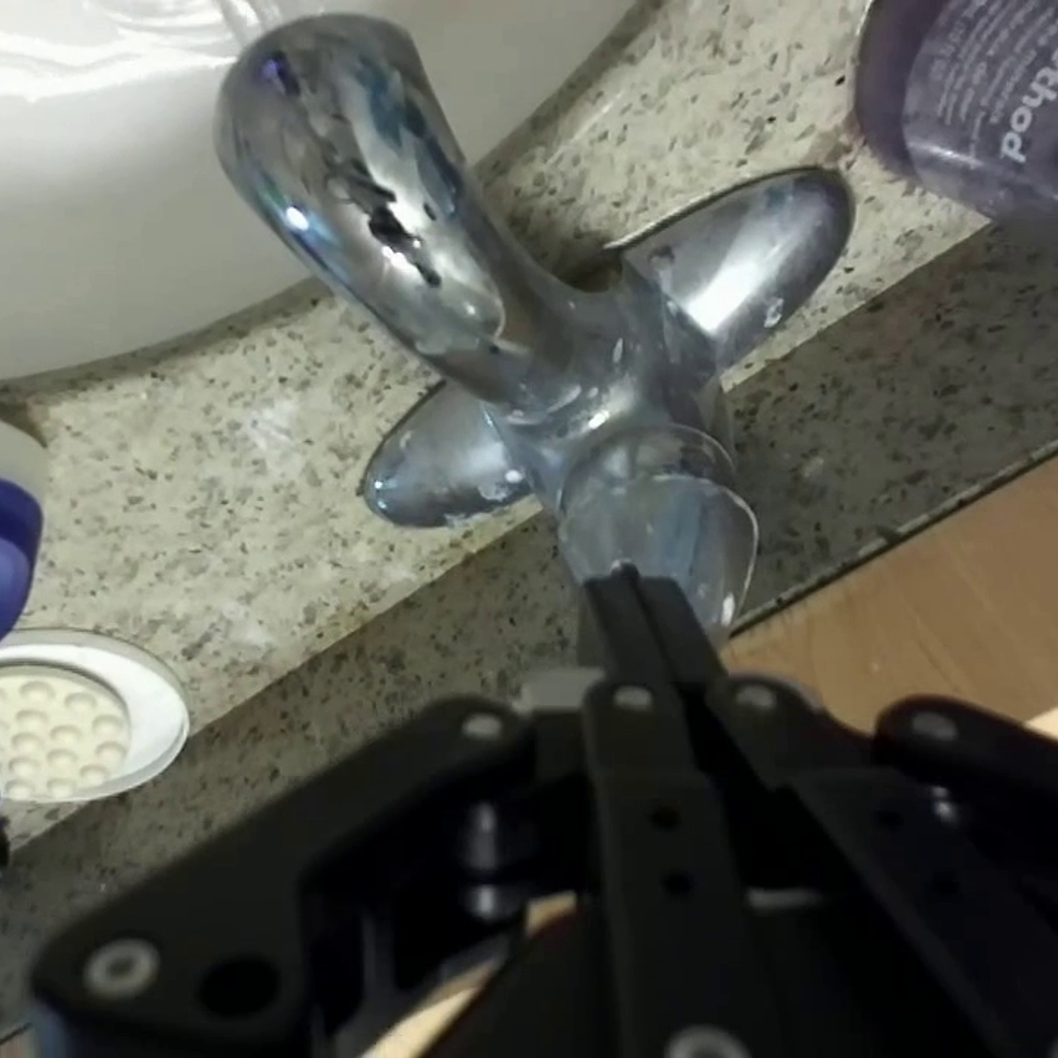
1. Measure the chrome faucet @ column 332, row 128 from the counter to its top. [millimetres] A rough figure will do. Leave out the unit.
77
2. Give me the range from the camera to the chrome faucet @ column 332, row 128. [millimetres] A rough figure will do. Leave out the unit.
187
